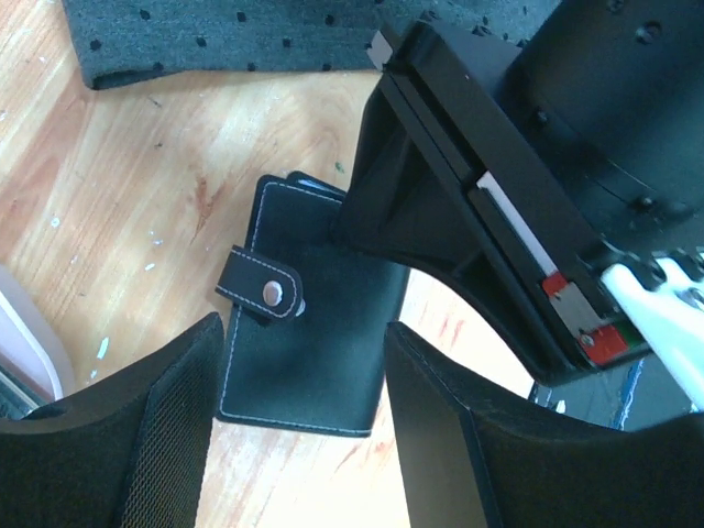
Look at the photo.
Relative to my fingertips, how far to the side is the card holder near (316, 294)?
Right: 0.4 centimeters.

camera to the card holder distance pls
20.3 centimeters.

